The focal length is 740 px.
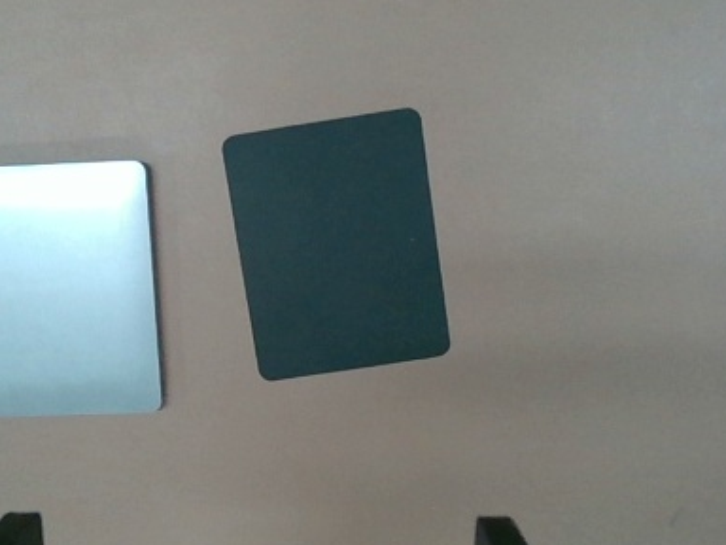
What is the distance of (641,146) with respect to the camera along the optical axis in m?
0.623

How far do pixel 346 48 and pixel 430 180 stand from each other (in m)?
0.127

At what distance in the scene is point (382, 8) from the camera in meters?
0.593

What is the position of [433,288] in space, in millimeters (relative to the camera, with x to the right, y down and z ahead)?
(58, 14, 624)

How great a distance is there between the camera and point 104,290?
595 mm

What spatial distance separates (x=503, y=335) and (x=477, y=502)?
150mm

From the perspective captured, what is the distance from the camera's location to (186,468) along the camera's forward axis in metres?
0.629

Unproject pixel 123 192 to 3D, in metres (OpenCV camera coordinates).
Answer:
(-0.196, -0.066, 0.585)

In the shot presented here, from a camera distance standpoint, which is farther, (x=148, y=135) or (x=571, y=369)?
(x=571, y=369)

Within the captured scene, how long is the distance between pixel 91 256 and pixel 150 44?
179mm

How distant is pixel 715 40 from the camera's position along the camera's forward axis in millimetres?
617

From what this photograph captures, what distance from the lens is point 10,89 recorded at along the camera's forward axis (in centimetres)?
57.7

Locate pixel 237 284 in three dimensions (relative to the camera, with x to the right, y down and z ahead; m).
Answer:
(-0.107, 0.010, 0.611)

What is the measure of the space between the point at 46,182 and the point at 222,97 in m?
0.160

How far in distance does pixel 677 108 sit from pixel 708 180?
65mm

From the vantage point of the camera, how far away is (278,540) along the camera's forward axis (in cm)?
64.3

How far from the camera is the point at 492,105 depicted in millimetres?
609

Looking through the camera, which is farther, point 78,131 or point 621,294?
point 621,294

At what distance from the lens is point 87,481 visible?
624mm

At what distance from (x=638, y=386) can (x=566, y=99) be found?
253 mm

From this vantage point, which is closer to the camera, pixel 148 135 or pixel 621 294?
pixel 148 135
